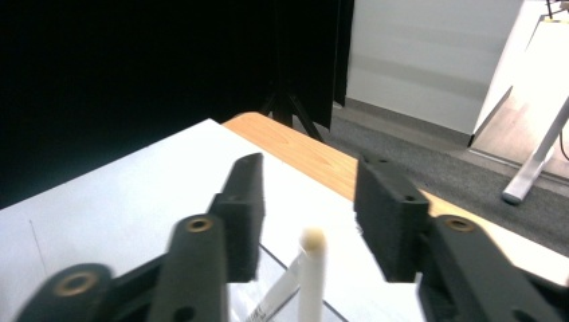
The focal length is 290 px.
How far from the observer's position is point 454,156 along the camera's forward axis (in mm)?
1412

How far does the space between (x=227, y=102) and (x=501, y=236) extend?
96.2 cm

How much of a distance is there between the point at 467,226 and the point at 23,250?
0.430 metres

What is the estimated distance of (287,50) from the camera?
121.2 centimetres

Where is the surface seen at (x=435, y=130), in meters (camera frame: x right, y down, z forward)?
(0.796, -0.161, 1.516)

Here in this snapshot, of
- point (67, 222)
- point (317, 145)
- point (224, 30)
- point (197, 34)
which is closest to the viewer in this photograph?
point (67, 222)

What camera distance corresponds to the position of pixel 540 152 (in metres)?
1.272

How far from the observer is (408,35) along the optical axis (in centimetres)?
138.5

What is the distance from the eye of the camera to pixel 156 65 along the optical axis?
846 millimetres

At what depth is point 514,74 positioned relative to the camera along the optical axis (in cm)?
175.6

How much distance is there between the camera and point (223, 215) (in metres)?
0.075

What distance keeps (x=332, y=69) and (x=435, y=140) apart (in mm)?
704

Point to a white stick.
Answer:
[312,243]

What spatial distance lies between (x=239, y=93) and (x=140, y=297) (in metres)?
1.130

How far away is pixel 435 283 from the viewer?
0.068 metres

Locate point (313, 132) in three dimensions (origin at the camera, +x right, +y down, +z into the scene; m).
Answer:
(0.143, -0.140, 1.387)

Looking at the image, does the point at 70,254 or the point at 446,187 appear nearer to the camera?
the point at 70,254

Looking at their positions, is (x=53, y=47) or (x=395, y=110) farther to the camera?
(x=395, y=110)
